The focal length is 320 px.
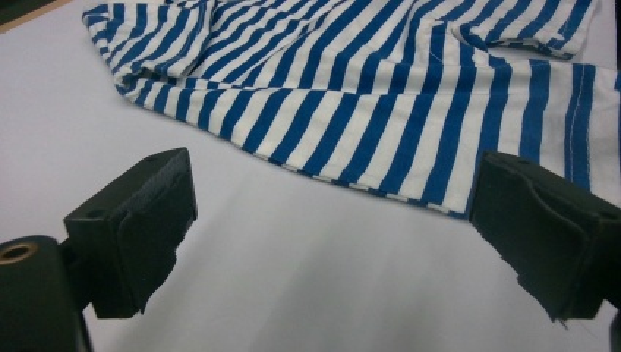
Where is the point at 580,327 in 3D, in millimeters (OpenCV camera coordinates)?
(92, 52, 108)

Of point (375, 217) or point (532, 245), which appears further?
point (375, 217)

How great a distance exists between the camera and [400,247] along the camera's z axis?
13.3cm

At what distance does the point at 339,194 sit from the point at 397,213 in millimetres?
29

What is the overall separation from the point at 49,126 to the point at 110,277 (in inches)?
8.23

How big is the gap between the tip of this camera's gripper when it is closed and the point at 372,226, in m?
0.039

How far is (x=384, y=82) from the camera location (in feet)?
0.627

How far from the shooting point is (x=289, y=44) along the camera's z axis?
0.734 ft

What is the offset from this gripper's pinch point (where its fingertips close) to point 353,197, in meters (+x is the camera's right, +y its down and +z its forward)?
(0.011, 0.008, 0.040)

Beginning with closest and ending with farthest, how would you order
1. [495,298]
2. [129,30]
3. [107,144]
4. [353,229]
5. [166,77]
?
[495,298], [353,229], [107,144], [166,77], [129,30]

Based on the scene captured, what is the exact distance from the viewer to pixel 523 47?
0.210 m

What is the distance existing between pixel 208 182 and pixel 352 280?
0.292 ft

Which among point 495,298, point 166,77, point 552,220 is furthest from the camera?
point 166,77

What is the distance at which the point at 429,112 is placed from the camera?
0.174 metres

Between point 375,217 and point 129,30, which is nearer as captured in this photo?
point 375,217

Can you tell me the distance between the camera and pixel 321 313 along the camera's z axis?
0.119 m

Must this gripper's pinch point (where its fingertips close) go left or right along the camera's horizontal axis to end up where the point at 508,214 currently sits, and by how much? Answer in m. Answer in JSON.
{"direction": "right", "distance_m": 0.040}

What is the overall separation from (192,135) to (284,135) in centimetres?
6.0

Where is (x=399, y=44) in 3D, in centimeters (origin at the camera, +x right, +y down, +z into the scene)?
(6.3, -9.4, 22.6)

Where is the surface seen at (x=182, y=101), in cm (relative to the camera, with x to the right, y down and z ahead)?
(-8.0, -4.6, 19.8)

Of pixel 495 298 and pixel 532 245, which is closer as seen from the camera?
pixel 532 245

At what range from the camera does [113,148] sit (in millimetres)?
190

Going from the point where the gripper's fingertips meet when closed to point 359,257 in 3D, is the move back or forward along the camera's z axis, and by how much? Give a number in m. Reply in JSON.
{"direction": "forward", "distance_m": 0.020}

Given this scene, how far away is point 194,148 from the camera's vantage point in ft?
0.602

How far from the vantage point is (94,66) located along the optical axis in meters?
0.257

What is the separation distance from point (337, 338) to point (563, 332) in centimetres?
7.7

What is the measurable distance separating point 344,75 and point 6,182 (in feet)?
0.681
